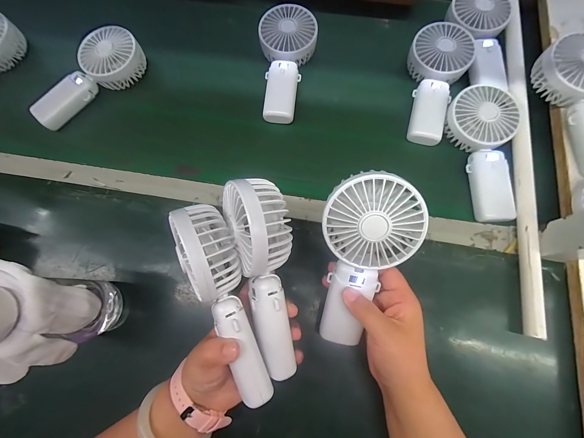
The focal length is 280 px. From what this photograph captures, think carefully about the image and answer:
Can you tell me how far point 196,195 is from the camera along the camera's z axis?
37.6cm

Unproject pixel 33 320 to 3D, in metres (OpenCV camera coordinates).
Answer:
(-0.203, 0.080, 0.219)

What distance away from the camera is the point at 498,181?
357 mm

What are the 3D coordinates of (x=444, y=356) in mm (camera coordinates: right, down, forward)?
(177, 160, 325)

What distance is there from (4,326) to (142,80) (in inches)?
15.20

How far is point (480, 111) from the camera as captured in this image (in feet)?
1.200

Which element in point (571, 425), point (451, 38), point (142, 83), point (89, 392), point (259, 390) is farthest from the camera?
point (142, 83)

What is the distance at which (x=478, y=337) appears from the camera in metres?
0.326

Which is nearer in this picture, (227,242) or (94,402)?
(227,242)

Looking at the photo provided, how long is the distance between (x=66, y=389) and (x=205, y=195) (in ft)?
0.935

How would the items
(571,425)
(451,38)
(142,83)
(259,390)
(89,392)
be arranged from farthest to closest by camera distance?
1. (142,83)
2. (451,38)
3. (89,392)
4. (571,425)
5. (259,390)

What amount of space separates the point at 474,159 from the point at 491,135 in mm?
36

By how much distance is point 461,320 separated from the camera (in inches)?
13.05

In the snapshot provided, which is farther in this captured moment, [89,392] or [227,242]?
[89,392]

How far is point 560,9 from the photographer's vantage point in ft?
1.376

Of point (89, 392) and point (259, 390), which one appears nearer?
point (259, 390)

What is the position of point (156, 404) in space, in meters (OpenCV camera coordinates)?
(-0.130, 0.178, 0.268)

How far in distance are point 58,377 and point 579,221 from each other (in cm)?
60.2

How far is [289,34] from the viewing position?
0.417 m

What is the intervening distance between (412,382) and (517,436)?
0.591ft

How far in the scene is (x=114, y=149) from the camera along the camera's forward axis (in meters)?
0.502

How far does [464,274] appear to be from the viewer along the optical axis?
339 millimetres

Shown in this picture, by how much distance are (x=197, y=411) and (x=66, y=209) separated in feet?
1.010
